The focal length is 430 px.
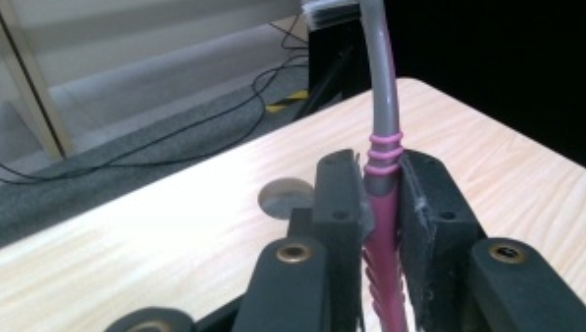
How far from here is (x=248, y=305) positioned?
0.061m

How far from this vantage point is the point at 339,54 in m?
1.430

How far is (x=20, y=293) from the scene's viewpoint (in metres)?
0.299

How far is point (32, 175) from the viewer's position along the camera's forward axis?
141.1 cm

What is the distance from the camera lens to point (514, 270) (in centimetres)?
6.4

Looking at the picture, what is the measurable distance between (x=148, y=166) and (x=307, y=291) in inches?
58.07

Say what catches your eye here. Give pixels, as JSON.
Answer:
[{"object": "toothbrush", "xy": [378, 120]}]

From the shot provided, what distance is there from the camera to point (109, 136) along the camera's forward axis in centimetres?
157.6

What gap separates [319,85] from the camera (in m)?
1.460

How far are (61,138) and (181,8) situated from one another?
0.571m

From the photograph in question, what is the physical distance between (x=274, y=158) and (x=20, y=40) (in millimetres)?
1122

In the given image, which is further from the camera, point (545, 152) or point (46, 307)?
point (545, 152)

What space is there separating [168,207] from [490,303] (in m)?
0.323

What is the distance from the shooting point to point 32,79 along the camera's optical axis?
4.211 ft

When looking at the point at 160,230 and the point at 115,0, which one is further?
the point at 115,0

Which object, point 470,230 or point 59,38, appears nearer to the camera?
point 470,230

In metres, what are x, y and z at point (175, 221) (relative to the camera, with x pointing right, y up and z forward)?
(-0.090, -0.043, 0.346)

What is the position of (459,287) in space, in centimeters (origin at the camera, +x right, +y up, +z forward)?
(3.1, -2.3, 7.7)
